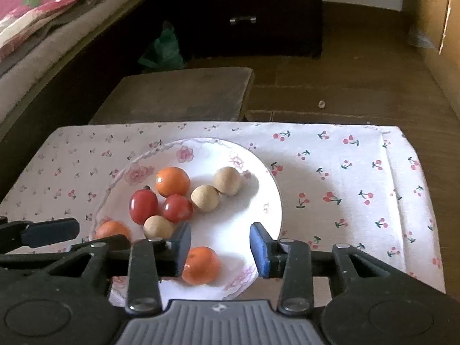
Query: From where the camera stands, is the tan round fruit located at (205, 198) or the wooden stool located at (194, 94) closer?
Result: the tan round fruit
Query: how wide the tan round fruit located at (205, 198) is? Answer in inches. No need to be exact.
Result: 1 in
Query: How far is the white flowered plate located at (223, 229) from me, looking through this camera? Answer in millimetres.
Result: 239 mm
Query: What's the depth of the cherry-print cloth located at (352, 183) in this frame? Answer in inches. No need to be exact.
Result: 10 in
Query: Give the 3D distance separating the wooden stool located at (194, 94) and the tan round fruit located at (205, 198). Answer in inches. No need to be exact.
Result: 9 in
